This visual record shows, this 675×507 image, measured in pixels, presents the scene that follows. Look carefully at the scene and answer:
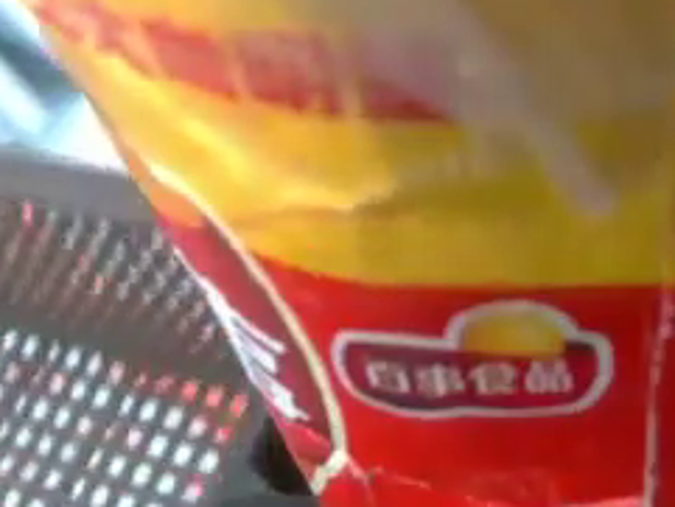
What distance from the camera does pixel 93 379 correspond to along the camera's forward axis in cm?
35.5

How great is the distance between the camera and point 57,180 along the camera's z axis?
312mm

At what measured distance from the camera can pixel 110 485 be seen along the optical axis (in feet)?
1.07

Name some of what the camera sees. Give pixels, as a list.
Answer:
- red can (572, 373)

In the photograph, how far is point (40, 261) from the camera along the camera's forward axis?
13.13 inches

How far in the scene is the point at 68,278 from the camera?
33.4 centimetres

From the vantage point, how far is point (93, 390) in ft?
1.16
